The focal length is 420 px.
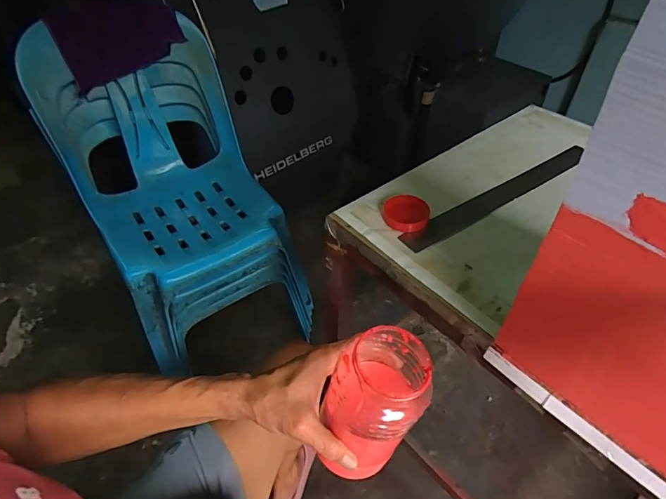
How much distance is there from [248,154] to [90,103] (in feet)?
2.78

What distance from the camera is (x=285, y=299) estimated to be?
5.135ft

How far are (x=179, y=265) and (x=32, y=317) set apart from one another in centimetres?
98.1

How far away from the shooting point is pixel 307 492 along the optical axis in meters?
1.09

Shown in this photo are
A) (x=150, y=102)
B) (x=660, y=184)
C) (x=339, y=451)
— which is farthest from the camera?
(x=150, y=102)

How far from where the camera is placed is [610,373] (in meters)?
0.38

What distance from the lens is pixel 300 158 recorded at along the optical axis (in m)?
1.81

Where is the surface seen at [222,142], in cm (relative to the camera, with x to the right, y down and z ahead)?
(-30.3, -29.8, 117.1)

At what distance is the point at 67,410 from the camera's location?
40.1 cm

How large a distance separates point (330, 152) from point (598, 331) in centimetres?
163.5

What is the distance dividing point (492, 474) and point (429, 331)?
463 millimetres

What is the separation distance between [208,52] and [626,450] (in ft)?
3.58

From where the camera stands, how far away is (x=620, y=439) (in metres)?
0.41

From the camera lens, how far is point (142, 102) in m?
1.03

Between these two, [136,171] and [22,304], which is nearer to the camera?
[136,171]

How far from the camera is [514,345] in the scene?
0.47 m

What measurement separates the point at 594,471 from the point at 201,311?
1.13m

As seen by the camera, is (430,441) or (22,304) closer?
(430,441)

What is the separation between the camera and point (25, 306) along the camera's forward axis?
1.58 metres

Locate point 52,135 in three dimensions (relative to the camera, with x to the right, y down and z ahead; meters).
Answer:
(-0.588, -0.242, 0.911)

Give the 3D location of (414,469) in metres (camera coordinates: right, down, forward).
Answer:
(0.223, 0.598, 1.139)

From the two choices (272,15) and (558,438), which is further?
(272,15)

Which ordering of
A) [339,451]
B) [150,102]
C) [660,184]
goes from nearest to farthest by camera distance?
[660,184], [339,451], [150,102]
